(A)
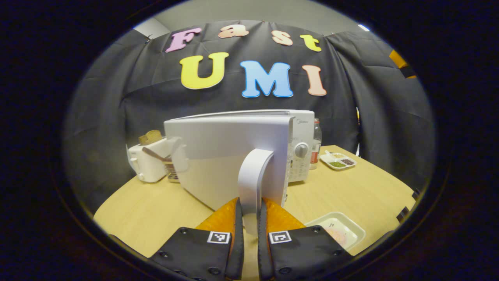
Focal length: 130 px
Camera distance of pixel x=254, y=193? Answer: 0.109 metres.
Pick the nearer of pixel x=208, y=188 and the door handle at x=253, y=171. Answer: The door handle at x=253, y=171.
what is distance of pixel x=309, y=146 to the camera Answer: 0.351 metres.
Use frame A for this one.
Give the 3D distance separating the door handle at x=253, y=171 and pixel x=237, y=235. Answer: 0.065 metres.
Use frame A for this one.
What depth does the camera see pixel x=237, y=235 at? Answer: 0.069 metres.
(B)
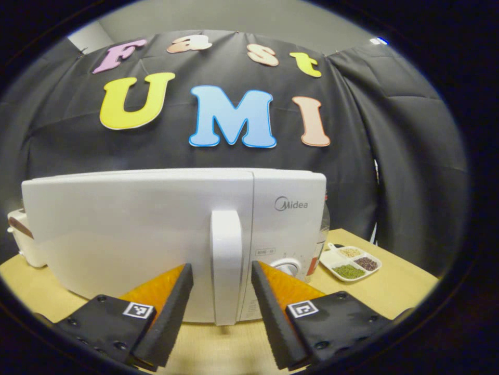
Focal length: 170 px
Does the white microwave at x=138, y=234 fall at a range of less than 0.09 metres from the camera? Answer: No.
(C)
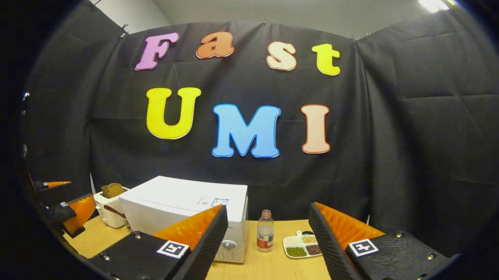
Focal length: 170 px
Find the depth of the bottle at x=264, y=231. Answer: 0.469 metres.
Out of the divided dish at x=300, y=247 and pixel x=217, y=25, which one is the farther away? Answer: Pixel x=217, y=25.
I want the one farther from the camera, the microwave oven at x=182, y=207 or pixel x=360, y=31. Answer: Pixel x=360, y=31.
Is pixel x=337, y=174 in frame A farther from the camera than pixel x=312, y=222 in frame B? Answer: Yes.
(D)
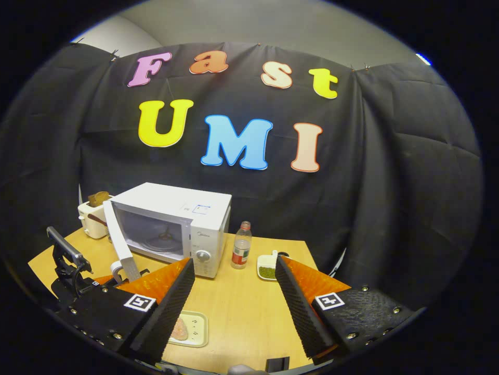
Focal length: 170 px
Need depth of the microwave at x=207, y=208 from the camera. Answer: 0.517 metres.
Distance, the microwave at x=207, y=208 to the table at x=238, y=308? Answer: 0.373 metres.
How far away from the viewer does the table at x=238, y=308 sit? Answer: 0.364 metres.
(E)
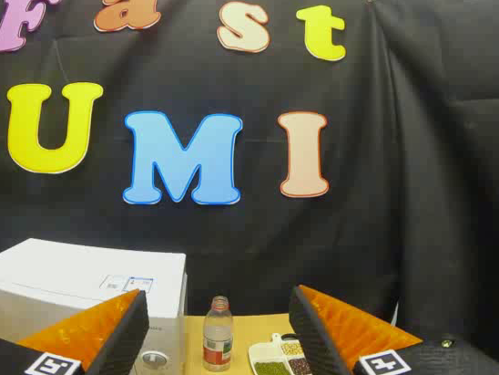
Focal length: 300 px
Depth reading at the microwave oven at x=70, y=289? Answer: 0.375 metres.
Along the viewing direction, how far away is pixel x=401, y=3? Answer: 0.835 metres.
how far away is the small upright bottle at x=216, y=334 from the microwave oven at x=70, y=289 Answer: 0.276 metres.
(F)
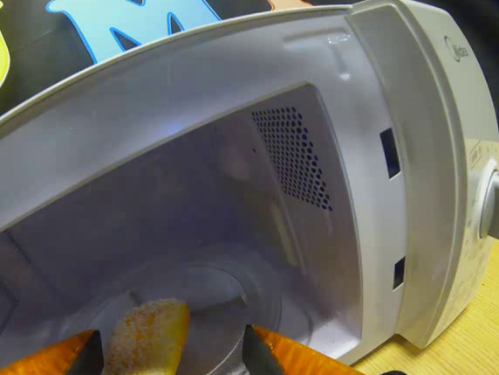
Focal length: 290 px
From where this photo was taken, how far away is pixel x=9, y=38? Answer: 0.320 metres.
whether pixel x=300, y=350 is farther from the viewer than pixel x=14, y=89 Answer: No.
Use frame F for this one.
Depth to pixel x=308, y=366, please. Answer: 0.093 metres.
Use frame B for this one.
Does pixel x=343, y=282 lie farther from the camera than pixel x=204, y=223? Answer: Yes.
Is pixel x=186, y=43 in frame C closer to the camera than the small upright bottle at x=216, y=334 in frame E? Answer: No.
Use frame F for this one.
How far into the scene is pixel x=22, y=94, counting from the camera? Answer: 0.355 metres.
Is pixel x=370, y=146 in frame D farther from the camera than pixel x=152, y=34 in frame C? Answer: No.
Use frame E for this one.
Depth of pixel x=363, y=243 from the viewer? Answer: 0.904 metres.
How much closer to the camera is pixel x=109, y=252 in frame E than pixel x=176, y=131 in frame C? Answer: 0.265 metres.
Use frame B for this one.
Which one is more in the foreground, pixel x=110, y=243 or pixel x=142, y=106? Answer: Pixel x=110, y=243.
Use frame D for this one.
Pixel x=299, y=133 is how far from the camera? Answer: 0.808 metres.
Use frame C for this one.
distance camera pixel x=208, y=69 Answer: 0.842 metres.
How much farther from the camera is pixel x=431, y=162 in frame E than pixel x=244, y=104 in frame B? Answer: 0.098 metres.
